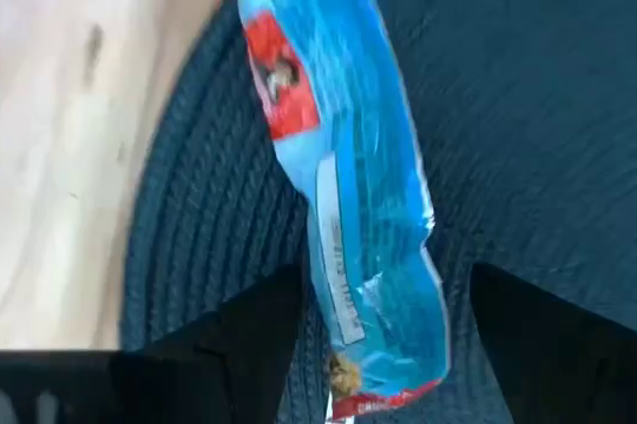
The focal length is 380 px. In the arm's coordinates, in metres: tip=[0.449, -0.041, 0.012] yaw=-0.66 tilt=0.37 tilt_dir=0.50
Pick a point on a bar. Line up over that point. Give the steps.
Bar: pixel (363, 224)
Spot straight below the gripper: (389, 282)
Error right in the image ≈ -0.010 m
Error up in the image ≈ 0.018 m
Image right, in the arm's axes = (cos(yaw), sin(yaw)) = (cos(-0.66), sin(-0.66)) = (0.790, -0.613)
Image up, in the arm's axes = (-sin(yaw), cos(yaw)) = (0.613, 0.790)
Move = error right × image right + error up × image up = -0.010 × (0.790, -0.613) + 0.018 × (0.613, 0.790) = (0.003, 0.020) m
Target = tip + move = (0.449, -0.041) + (0.003, 0.020) = (0.452, -0.021) m
Distance to move = √(0.003² + 0.020²) = 0.02022 m
Lined up to begin with (within 0.02 m)? 0.02022 ≥ 0.02, so no
